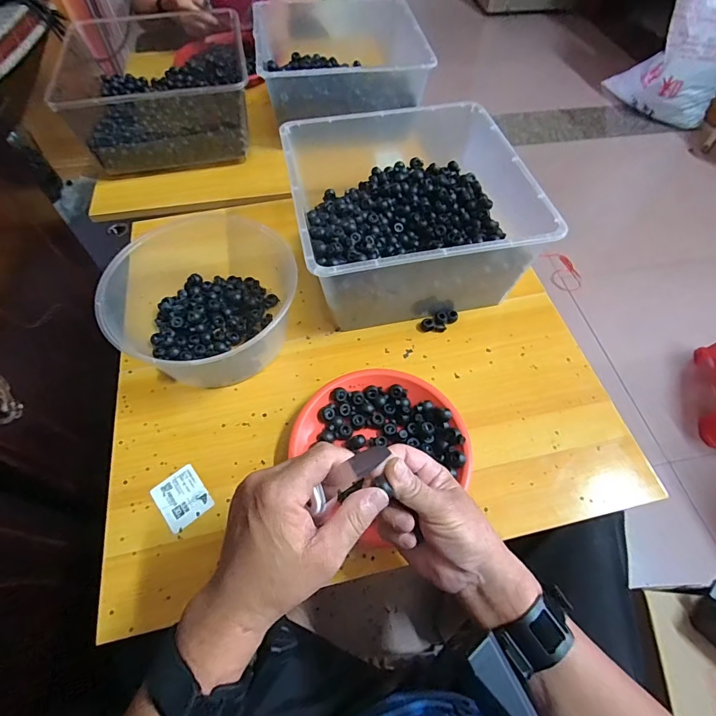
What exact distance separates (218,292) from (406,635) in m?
0.72

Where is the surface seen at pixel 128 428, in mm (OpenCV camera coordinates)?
(-276, 85, 501)

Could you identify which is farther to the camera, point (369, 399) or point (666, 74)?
point (666, 74)

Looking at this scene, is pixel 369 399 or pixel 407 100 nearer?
pixel 369 399

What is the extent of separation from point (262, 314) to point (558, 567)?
0.46m

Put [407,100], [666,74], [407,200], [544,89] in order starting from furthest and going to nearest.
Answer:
[544,89] > [666,74] > [407,100] > [407,200]

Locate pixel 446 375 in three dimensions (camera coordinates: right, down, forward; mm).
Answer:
(114, 23, 537)

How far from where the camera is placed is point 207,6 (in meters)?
0.87

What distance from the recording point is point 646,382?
41.74 inches

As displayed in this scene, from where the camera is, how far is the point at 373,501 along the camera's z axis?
0.30 meters

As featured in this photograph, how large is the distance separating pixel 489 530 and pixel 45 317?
608 millimetres

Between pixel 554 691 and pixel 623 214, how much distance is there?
1444 mm

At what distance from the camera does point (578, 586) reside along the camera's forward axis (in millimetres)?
441

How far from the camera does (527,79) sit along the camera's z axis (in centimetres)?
186.6

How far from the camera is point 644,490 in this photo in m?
0.47

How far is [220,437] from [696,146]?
1856mm

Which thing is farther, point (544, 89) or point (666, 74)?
point (544, 89)

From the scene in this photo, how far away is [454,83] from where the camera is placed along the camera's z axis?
2217 millimetres

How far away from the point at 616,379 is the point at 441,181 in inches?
30.24

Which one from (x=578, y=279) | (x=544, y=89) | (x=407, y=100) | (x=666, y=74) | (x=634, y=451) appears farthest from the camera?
(x=544, y=89)

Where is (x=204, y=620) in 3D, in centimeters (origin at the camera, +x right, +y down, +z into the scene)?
(-9.9, 16.9, 26.8)

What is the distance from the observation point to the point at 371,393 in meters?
0.50

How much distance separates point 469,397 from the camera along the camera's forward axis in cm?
52.2
